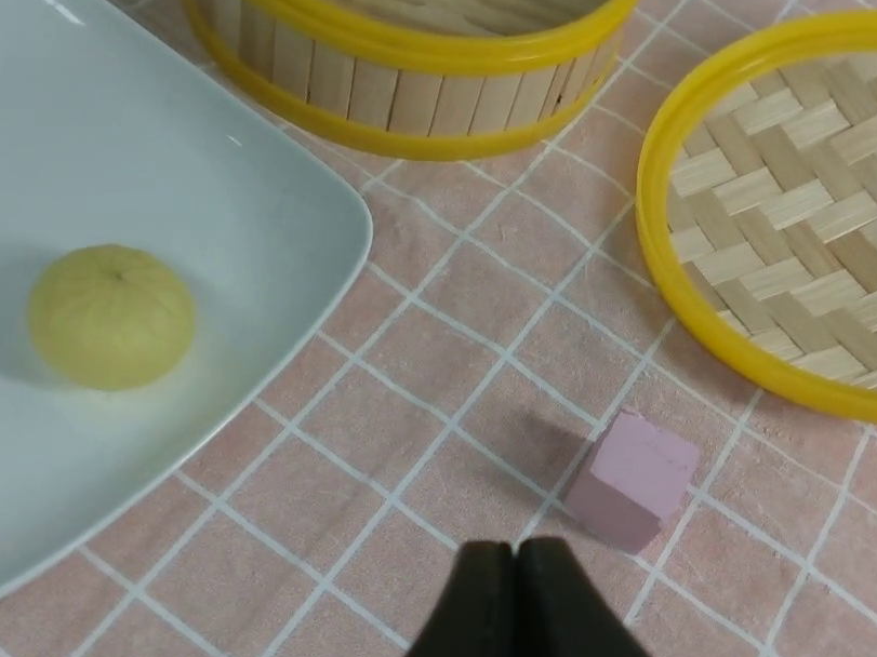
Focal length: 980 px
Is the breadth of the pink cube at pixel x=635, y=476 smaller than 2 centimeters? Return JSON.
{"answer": false}
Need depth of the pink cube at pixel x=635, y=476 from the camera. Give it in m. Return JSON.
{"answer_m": 0.358}
